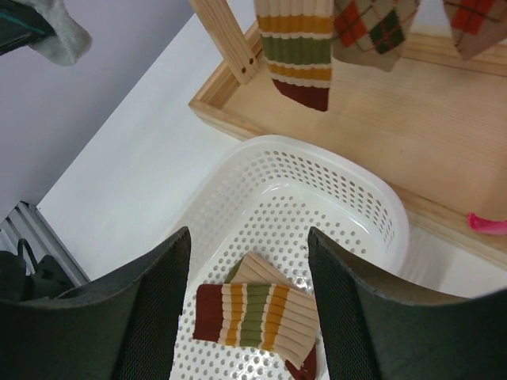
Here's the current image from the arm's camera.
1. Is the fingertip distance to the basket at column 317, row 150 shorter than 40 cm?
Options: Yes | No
Yes
